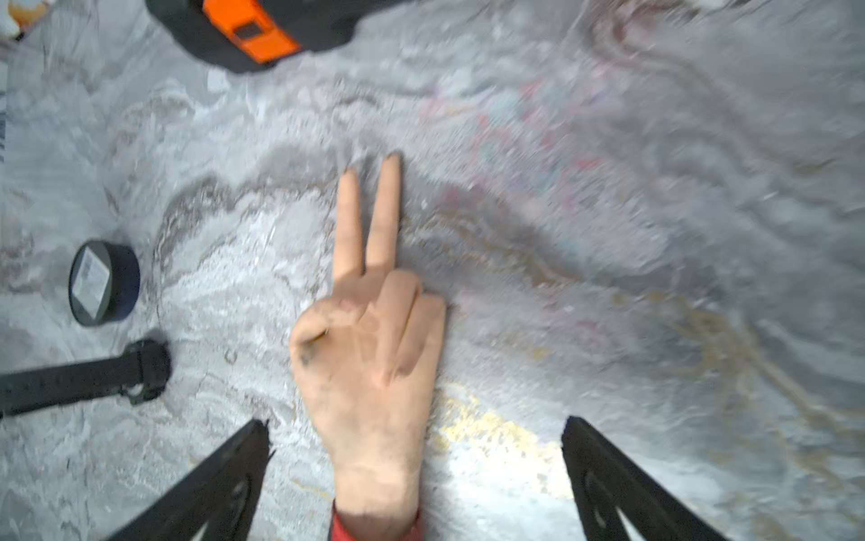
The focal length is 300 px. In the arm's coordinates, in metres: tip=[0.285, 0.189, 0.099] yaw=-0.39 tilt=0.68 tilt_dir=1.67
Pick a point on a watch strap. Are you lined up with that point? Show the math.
Watch strap: at (84, 379)
Spot straight below the gripper: (476, 376)
Error right in the picture: about -0.293 m
Error up in the picture: about -0.016 m
Picture right, in the arm's axes = (cos(yaw), sin(yaw)) = (cos(-0.39), sin(-0.39)) = (0.925, -0.380)
Picture up, in the arm's axes = (-sin(yaw), cos(yaw)) = (0.380, 0.925)
Move = error right * picture right + error up * picture up = -0.293 * (0.925, -0.380) + (-0.016) * (0.380, 0.925) = (-0.277, 0.097) m
Target = tip + move = (0.285, 0.189) + (-0.277, 0.097) = (0.008, 0.286) m
Length of the move = sqrt((-0.277)^2 + 0.097^2) = 0.293 m
Lined up (within 0.02 m)? 0.293 >= 0.02, so no
